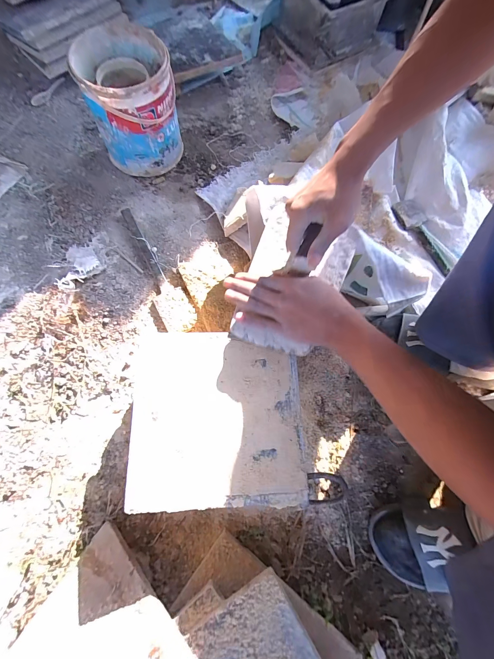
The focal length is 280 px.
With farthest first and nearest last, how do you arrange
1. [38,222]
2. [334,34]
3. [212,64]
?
1. [334,34]
2. [212,64]
3. [38,222]

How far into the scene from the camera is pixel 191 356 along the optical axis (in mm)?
399

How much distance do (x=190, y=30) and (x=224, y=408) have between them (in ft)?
3.14

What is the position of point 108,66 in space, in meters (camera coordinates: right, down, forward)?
(-0.270, -0.512, 0.539)

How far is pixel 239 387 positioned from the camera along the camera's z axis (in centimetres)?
38.9

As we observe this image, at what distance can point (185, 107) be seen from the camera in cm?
71.5

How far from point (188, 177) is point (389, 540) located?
815mm

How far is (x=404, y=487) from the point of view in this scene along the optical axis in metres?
0.47

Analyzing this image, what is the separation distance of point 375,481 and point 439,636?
0.21m

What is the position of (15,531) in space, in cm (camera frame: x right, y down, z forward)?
(-36.6, 31.9, 43.7)

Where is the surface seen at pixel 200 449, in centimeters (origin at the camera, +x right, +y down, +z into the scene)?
(-6.1, 15.7, 36.1)

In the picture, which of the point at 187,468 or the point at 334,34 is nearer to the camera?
the point at 187,468

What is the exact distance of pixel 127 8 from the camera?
76.8 cm

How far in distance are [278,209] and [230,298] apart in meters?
0.17

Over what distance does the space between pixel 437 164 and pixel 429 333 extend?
464 millimetres

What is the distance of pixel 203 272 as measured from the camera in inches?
22.09

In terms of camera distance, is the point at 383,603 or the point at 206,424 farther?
the point at 383,603

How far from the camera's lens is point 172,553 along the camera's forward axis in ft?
1.42

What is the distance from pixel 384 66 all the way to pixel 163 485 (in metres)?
1.26

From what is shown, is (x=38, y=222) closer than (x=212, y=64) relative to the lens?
Yes

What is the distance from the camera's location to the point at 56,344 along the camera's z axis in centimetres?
51.6

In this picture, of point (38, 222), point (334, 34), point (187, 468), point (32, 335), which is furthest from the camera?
point (334, 34)

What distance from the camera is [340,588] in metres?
0.44
